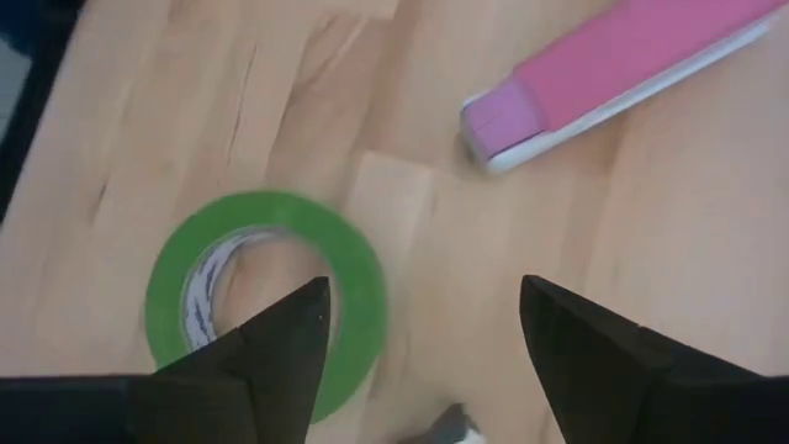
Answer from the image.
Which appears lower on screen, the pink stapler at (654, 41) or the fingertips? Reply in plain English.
The fingertips are lower in the camera image.
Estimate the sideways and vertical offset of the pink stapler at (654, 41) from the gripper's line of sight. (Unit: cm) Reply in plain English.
9.3 centimetres to the right and 6.9 centimetres up to line up with the pink stapler at (654, 41).
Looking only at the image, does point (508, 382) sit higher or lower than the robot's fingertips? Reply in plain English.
In the image, point (508, 382) appears lower than the robot's fingertips.
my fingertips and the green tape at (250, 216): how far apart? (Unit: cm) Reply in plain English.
It measures 12.5 centimetres.
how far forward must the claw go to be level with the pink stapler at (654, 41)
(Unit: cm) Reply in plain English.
Still 7.7 centimetres.
